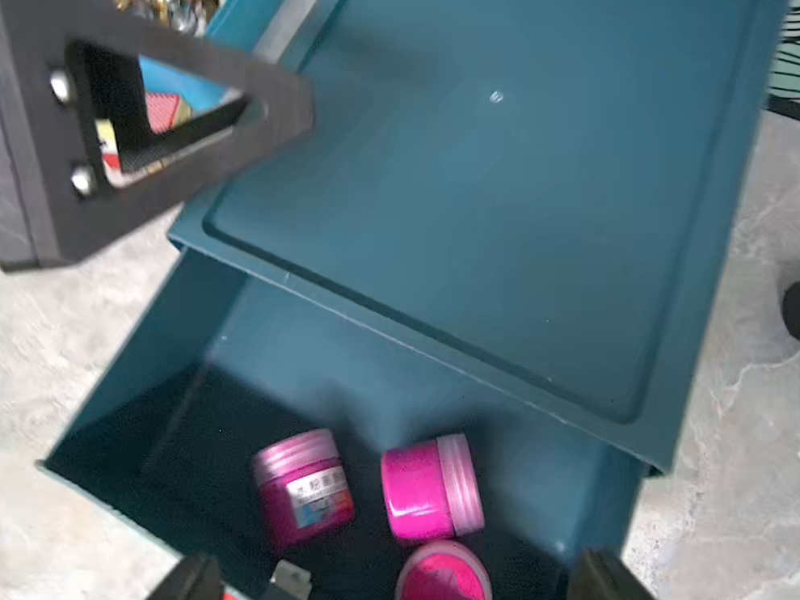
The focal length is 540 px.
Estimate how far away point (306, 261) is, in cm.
19.8
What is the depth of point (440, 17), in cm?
23.6
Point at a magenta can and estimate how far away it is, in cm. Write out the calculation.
Pixel: (425, 475)
Edges: (385, 500), (476, 480)
Span in pixels = √((476 − 385)² + (500 − 480)²) = 93 px
Real span ≈ 3.6 cm
Distance from the camera = focal length × real span / span in pixels = 540 × 3.6 / 93 = 20.9 cm
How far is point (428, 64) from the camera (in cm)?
22.7
